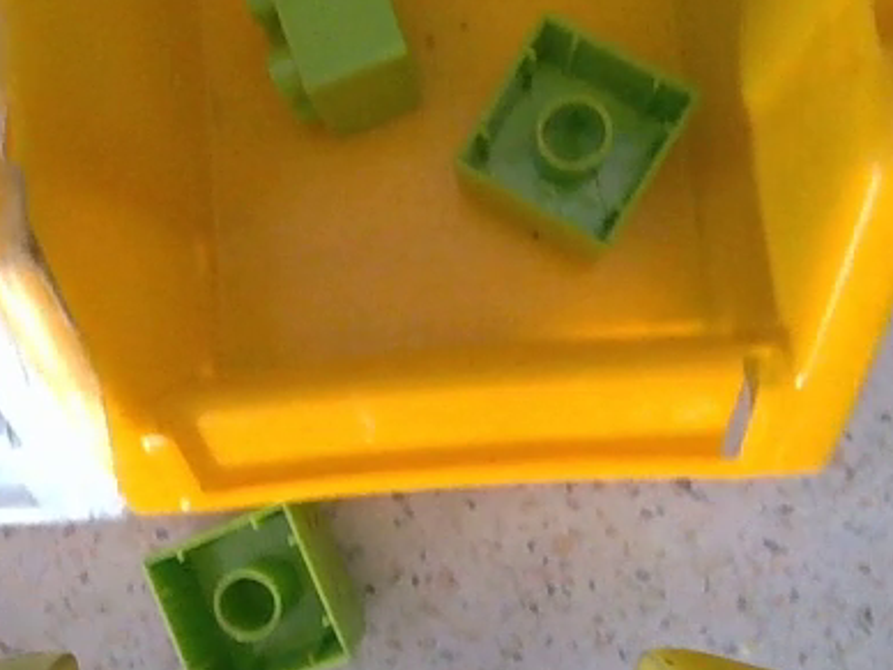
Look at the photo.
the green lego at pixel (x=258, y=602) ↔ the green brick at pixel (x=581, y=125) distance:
108 millimeters.
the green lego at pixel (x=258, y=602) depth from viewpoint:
174 millimeters.
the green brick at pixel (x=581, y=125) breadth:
31 millimeters.
